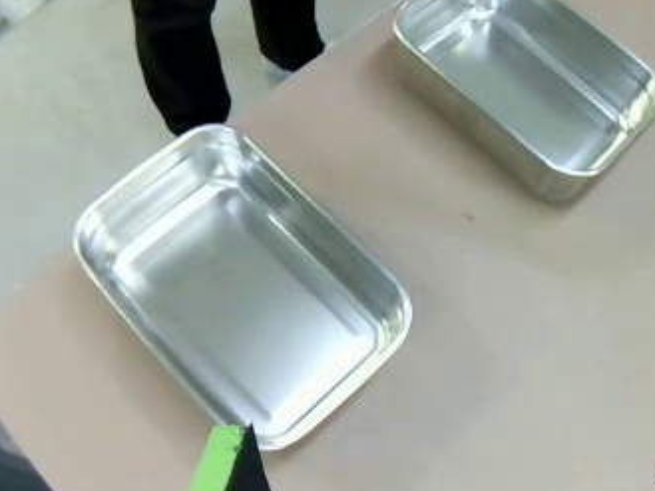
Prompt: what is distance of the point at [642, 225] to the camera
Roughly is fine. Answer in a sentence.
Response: That's 49 cm.

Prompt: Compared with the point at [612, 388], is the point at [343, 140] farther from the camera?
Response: Yes.

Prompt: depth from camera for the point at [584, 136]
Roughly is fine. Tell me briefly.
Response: Close to 51 cm.

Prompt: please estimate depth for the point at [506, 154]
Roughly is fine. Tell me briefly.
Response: Close to 47 cm.

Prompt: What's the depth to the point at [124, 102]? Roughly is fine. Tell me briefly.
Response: About 161 cm from the camera.

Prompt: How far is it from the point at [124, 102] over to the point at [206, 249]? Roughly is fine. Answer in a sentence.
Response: They're about 126 cm apart.

